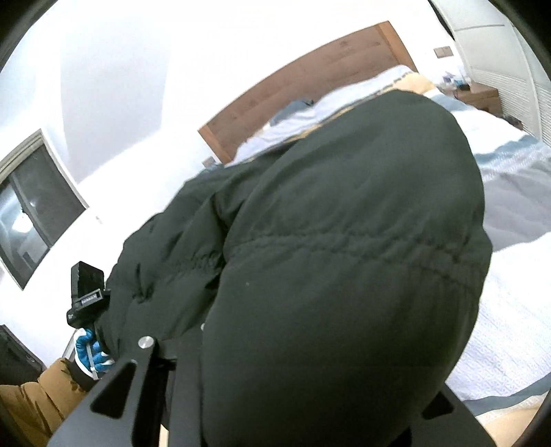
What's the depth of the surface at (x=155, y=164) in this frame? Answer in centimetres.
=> 179 centimeters
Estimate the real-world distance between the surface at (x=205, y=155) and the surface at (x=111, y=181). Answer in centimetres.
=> 98 centimeters
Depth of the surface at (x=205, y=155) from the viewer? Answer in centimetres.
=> 199 centimeters
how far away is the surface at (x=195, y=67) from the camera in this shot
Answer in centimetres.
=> 135 centimeters
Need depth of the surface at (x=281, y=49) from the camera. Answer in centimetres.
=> 111 centimeters
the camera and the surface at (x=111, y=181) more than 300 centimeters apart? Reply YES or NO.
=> NO
